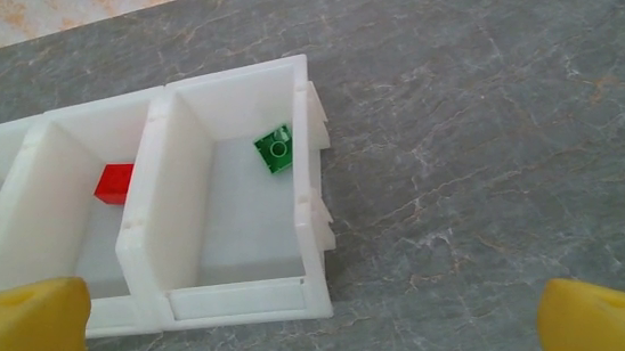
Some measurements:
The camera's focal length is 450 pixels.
If you cut the photo in half but wanted to keep the red square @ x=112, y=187, which half would you throw away, left or right?

Right

To slide the green lego @ x=275, y=147 horizontally in the image until it touches the red square, which way does the green lego @ x=275, y=147 move, left or right?

Left

